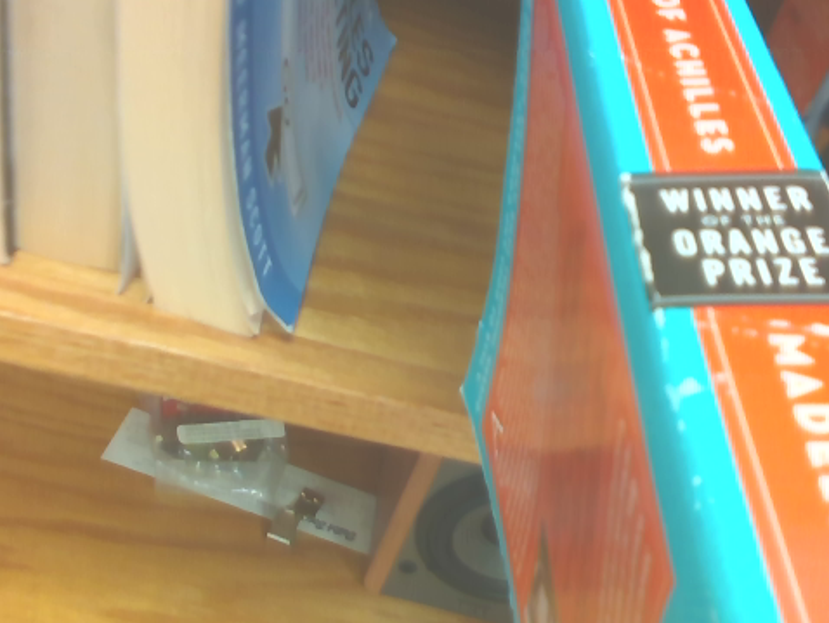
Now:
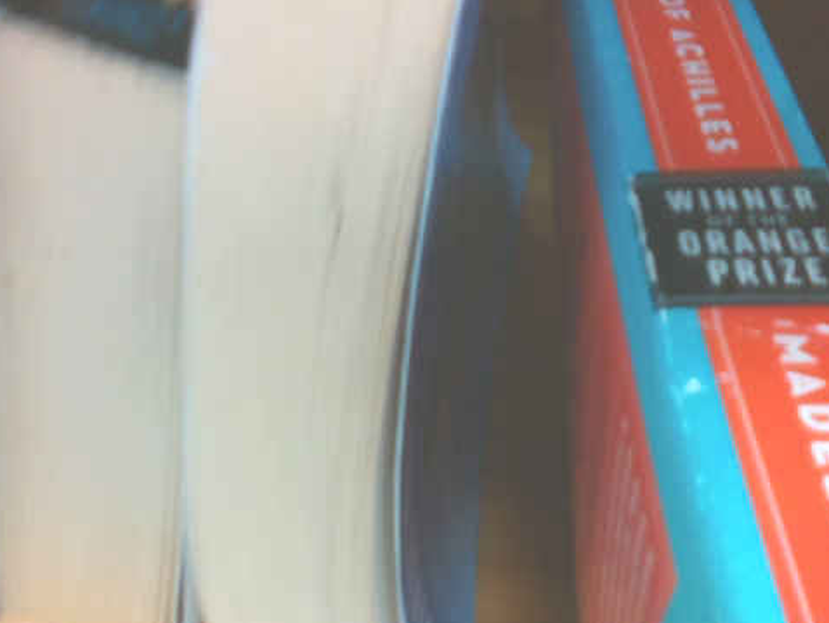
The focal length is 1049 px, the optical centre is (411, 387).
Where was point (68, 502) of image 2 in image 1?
[58, 164]
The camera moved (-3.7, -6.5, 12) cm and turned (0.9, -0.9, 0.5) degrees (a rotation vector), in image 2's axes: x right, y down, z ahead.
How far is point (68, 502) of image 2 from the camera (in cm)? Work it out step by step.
Same point in image 1: (58, 164)
Lens distortion: small
Without the rotation = (58, 164) rotated by (-0.9, 0.9, -0.5) degrees = (75, 185)
Shift in y = 185 − 502 = -317 px
Pixels from centre = 185 − 387 = -202 px
Depth = (focal length × move down − pixels from centre × move ahead) ÷ shift = (1049 × (-6.5) − (-202) × 12) ÷ (-317) = (-6818.5 − (-2424)) ÷ (-317) = -4394.5 ÷ (-317) = 13.9 cm
